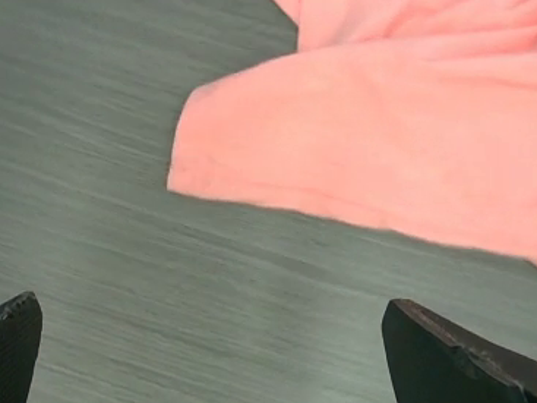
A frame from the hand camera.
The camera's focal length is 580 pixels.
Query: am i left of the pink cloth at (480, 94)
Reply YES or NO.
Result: YES
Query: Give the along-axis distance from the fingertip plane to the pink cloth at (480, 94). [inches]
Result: About 9.2in
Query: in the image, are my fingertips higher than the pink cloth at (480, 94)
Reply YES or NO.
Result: NO
